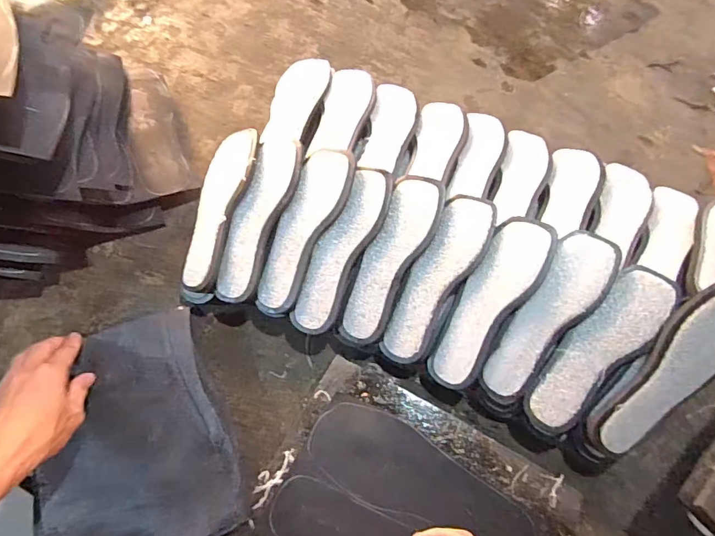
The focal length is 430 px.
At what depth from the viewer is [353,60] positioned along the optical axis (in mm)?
835

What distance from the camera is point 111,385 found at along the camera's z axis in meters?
0.520

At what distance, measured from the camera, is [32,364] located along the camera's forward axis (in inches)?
18.12

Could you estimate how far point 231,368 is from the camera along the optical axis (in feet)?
1.969

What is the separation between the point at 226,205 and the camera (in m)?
0.599

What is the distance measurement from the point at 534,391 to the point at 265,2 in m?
0.870

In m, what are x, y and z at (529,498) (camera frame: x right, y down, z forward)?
(0.199, 0.266, 0.504)

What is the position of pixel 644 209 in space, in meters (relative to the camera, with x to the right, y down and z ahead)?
(0.403, -0.083, 0.613)

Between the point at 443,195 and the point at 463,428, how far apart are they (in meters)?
0.296

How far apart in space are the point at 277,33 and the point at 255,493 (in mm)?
794

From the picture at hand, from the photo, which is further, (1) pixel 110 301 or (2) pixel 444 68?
(2) pixel 444 68

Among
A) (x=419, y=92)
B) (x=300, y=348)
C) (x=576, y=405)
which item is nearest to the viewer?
(x=576, y=405)

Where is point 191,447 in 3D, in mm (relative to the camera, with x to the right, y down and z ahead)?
(-194, 210, 507)

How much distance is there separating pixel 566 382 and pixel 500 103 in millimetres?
519

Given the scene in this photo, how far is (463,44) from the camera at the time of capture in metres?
0.861

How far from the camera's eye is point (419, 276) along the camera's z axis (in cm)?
57.9

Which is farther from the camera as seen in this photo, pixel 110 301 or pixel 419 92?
pixel 419 92

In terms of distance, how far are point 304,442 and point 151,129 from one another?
0.549 meters

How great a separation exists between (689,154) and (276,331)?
31.23 inches

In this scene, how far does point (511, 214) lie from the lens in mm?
600

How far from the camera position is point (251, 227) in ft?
1.932

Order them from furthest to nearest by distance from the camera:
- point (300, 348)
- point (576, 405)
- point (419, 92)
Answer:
1. point (419, 92)
2. point (300, 348)
3. point (576, 405)

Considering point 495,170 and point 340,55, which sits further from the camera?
point 340,55
